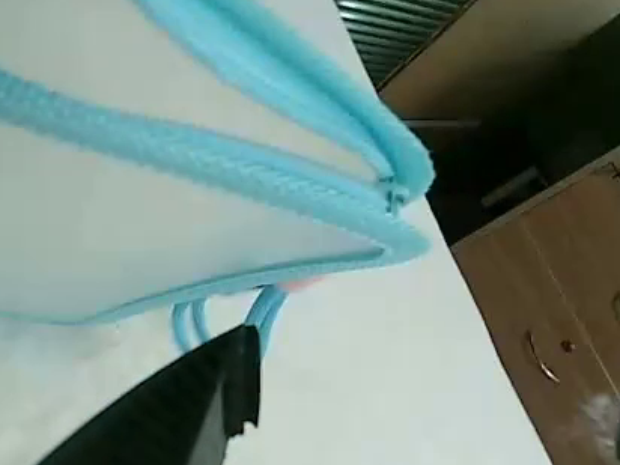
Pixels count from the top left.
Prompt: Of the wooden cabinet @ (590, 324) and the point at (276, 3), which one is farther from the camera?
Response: the wooden cabinet @ (590, 324)

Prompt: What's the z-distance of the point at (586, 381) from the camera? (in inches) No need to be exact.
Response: about 52 inches

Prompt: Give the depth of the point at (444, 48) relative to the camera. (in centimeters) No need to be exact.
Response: about 140 centimeters

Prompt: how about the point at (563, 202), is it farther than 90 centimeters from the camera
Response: yes

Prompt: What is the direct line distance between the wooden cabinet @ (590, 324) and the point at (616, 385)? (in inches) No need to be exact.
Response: about 5 inches

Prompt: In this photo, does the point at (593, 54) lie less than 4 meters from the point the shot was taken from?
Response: yes

